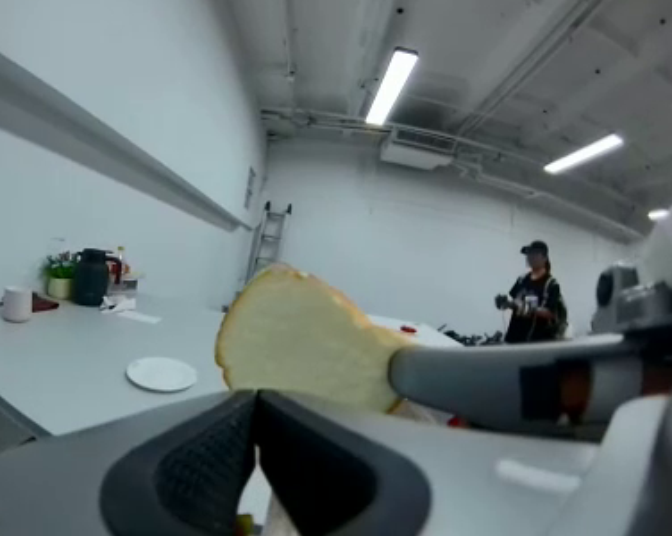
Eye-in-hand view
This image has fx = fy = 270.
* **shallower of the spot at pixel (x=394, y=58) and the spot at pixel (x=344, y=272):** spot at pixel (x=394, y=58)
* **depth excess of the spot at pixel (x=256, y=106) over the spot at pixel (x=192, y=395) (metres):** 2.40
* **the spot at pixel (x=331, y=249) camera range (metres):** 3.90
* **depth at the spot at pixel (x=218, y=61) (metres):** 1.58
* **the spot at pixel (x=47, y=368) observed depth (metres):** 0.30
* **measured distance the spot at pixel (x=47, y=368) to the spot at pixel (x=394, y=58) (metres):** 2.64
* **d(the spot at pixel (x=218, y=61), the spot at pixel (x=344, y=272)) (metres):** 2.99
